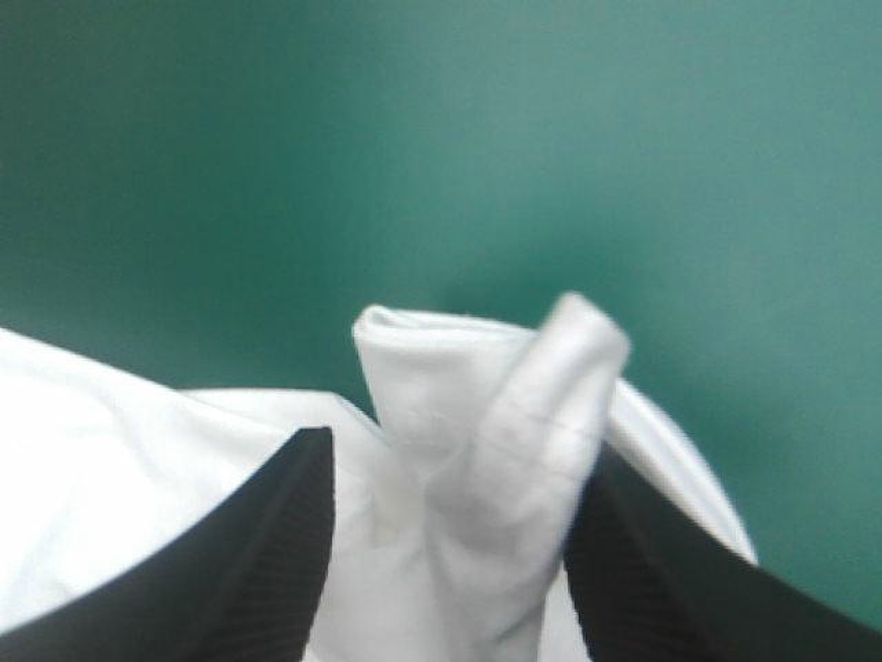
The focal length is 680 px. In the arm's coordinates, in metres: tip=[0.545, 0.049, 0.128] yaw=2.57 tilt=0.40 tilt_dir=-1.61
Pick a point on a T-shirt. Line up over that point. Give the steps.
T-shirt: pixel (469, 374)
Going straight down, the gripper lands at: (447, 478)
Gap right in the image ≈ 0.002 m
Gap up in the image ≈ 0.017 m
Image right, in the arm's axes = (cos(yaw), sin(yaw)) = (cos(2.57), sin(2.57)) = (-0.841, 0.541)
Image up, in the arm's axes = (-sin(yaw), cos(yaw)) = (-0.541, -0.841)
Move = gap right × image right + gap up × image up = 0.002 × (-0.841, 0.541) + 0.017 × (-0.541, -0.841) = (-0.011, -0.013) m
New position = tip + move = (0.545, 0.049) + (-0.011, -0.013) = (0.534, 0.036) m
Length of the move = √((-0.011)² + (-0.013)²) = 0.017 m
Lined up before moving (within 0.02 m)? 0.017 < 0.02, so yes
